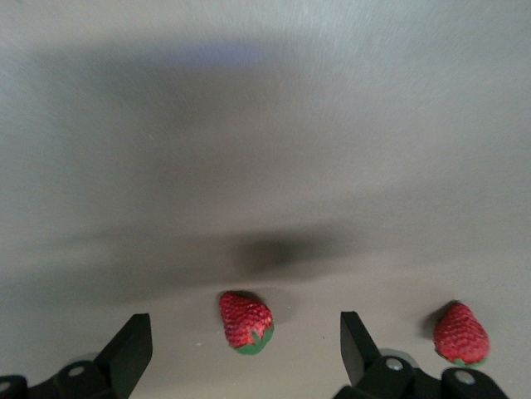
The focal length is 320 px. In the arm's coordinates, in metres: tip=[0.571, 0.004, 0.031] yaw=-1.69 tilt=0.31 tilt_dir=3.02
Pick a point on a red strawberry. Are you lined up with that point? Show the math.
Red strawberry: pixel (247, 319)
Spot straight below the gripper: (249, 273)
Error right in the picture: about -0.001 m
Error up in the picture: about -0.019 m
Picture right, in the arm's axes = (cos(yaw), sin(yaw)) = (cos(-1.69), sin(-1.69)) = (-0.119, -0.993)
Picture up, in the arm's axes = (-sin(yaw), cos(yaw)) = (0.993, -0.119)
Move = error right * picture right + error up * picture up = -0.001 * (-0.119, -0.993) + (-0.019) * (0.993, -0.119) = (-0.019, 0.003) m
New position = tip + move = (0.571, 0.004) + (-0.019, 0.003) = (0.552, 0.007) m
Length of the move = sqrt((-0.019)^2 + 0.003^2) = 0.019 m
Lined up (within 0.02 m)? 0.019 < 0.02, so yes
